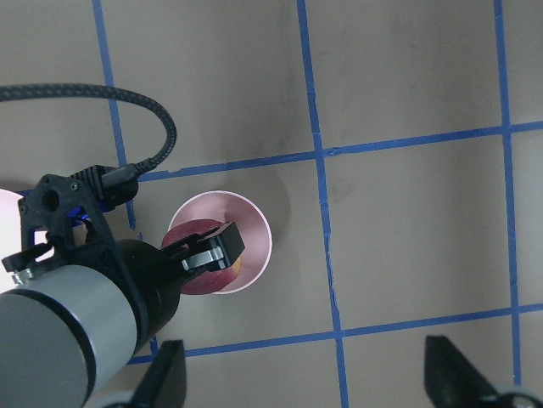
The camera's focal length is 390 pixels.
The actual distance between the surface at column 87, row 76 and the surface at column 336, row 174 is close to 323 mm.
The camera is separated from the surface at column 87, row 76 by 472 mm.
From where the picture was taken, the surface at column 345, row 65 is about 473 mm away.
The z-distance from the camera to the surface at column 381, row 23 is 467 mm.
